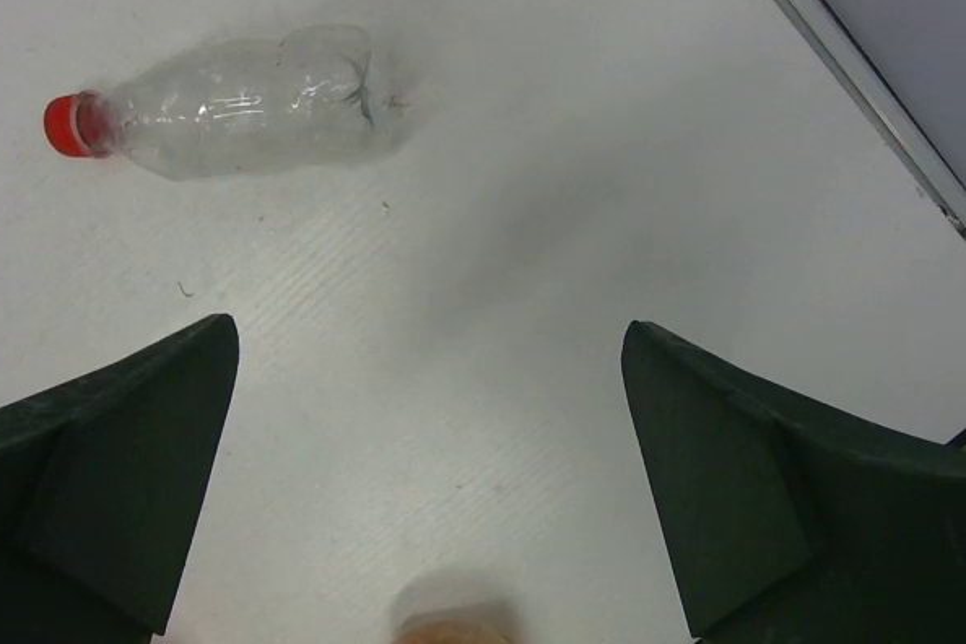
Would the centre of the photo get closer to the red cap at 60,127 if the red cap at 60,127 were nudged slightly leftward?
No

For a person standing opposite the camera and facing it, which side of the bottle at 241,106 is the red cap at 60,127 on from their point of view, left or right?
Right

